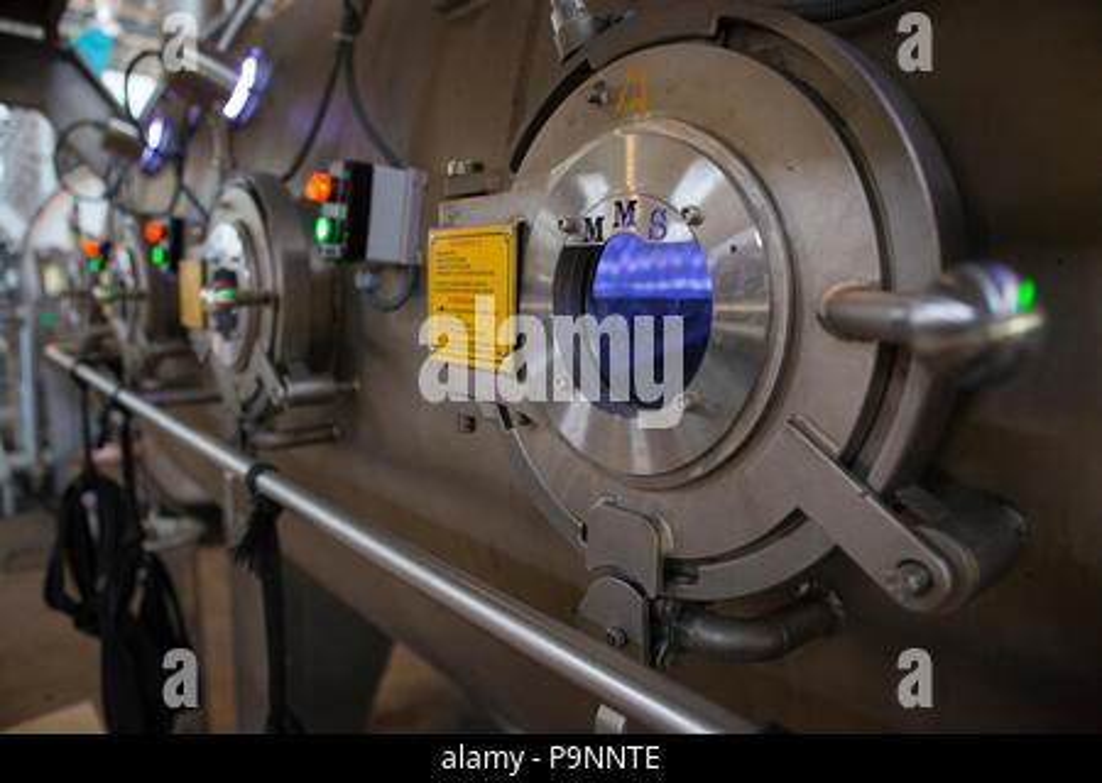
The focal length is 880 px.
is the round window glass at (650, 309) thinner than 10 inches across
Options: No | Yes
Yes

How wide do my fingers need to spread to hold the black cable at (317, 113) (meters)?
0.009 meters

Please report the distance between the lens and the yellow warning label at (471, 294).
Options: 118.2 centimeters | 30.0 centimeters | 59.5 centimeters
59.5 centimeters

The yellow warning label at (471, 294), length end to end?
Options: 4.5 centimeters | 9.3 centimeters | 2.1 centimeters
9.3 centimeters

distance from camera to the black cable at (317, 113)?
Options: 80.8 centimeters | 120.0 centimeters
80.8 centimeters

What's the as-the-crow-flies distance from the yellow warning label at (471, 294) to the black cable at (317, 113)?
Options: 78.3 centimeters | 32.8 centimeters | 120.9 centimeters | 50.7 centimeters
32.8 centimeters

